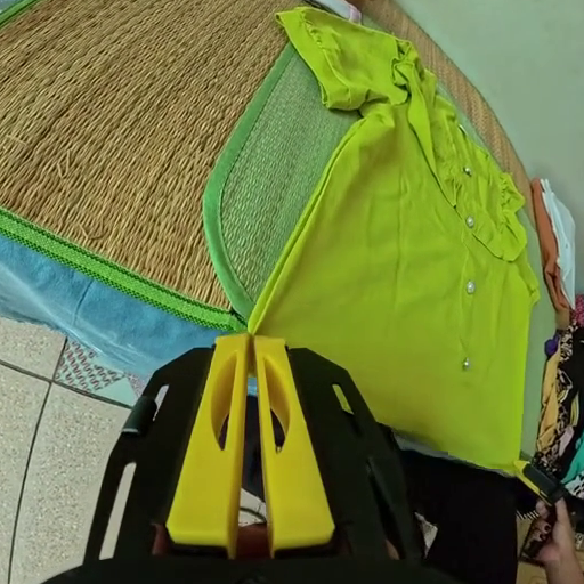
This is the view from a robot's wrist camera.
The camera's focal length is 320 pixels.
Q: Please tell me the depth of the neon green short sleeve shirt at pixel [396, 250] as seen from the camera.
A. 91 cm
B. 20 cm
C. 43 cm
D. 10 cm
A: C.
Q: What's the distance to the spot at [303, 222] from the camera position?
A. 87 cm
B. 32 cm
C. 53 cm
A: B.
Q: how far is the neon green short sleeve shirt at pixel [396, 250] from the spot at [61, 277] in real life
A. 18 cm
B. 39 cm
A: B.
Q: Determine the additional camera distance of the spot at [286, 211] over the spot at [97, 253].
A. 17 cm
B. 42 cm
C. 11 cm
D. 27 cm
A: C.
